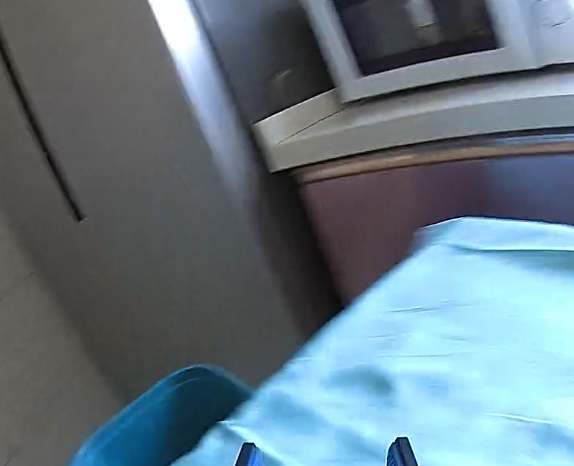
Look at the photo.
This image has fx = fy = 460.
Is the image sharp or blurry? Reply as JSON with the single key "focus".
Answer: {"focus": "blurry"}
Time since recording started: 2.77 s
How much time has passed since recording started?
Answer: 2.77 s have passed since recording started.
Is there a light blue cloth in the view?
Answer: Yes, there is.
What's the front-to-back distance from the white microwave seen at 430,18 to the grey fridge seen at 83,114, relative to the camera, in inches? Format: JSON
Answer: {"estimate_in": 4.2}
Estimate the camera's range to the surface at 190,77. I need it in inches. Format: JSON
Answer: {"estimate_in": 24.9}
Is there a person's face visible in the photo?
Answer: No, there isn't.
